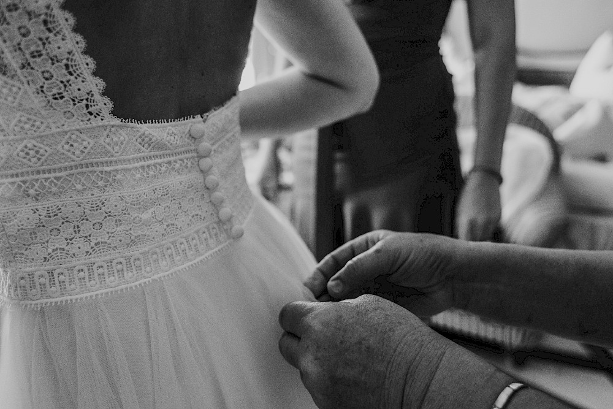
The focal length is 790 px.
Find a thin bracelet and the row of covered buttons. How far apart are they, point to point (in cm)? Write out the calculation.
Thin bracelet: pixel (487, 172), depth ≈ 150.4 cm
Row of covered buttons: pixel (213, 179), depth ≈ 87.7 cm
Offset in the image plane ≈ 44.7 cm
Depth offset = 150.4 - 87.7 = 62.7 cm
Distance = sqrt(offset in the image plane^2 + depth offset^2) = sqrt(44.7^2 + 62.7^2) = 77.0 cm
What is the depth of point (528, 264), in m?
1.02
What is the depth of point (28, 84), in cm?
77.2
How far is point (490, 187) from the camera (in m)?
1.49
